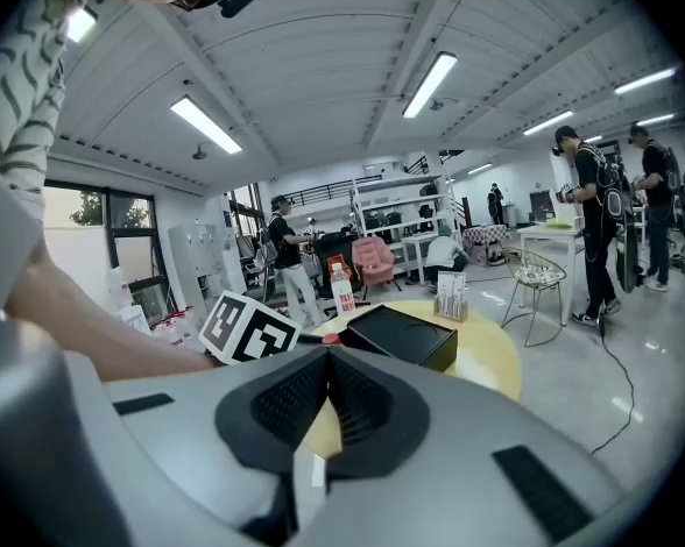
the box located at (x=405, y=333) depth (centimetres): 38.9
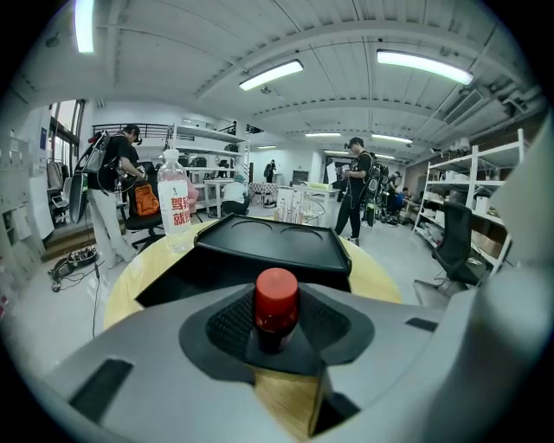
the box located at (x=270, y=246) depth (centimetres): 20.9
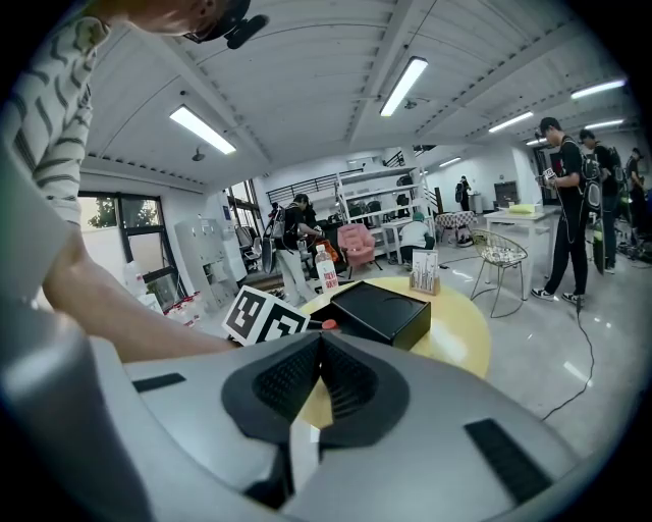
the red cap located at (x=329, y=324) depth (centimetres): 29.7
